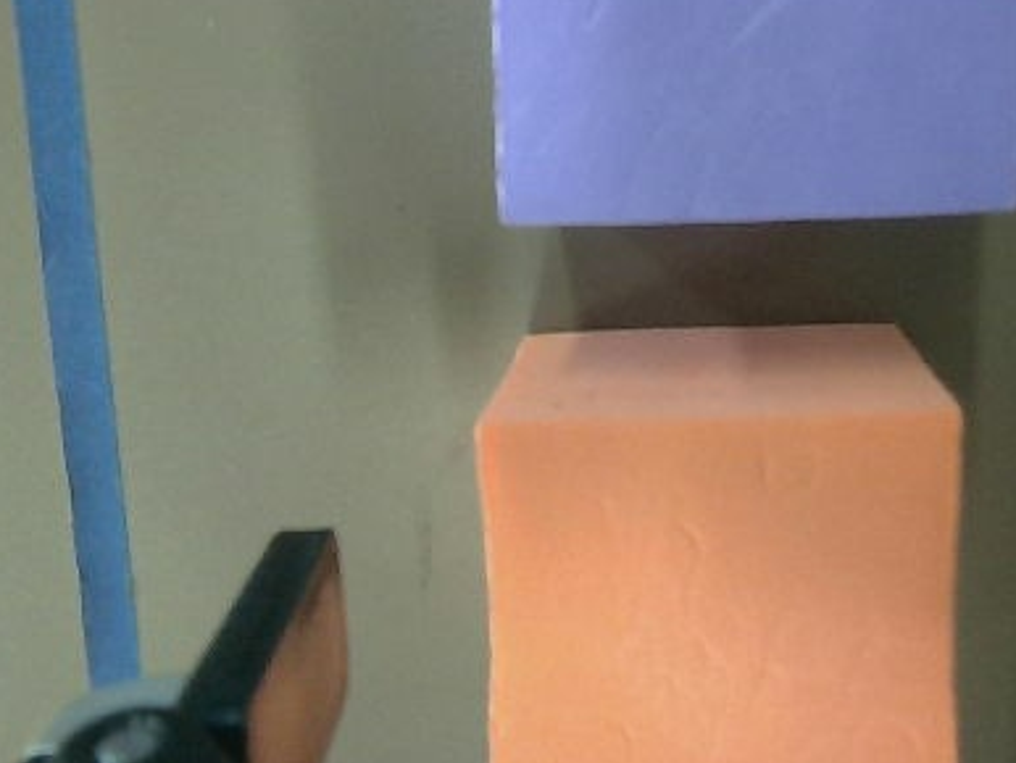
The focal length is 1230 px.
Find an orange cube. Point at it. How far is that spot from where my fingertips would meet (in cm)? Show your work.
Where the fingertips would meet: at (711, 552), depth ≈ 15.9 cm
Orange cube: at (719, 506), depth ≈ 15.2 cm
Forward = object depth - fingertip depth = 15.2 - 15.9 = -0.7 cm
Right of the fingertips ≈ 0.1 cm
Down from the fingertips ≈ -0.7 cm
Distance = √(forward² + right² + down²) = √((-0.7)² + 0.1² + (-0.7)²) = 1.0 cm
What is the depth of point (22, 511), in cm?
22.1
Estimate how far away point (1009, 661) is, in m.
0.213
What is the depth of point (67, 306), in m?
0.214
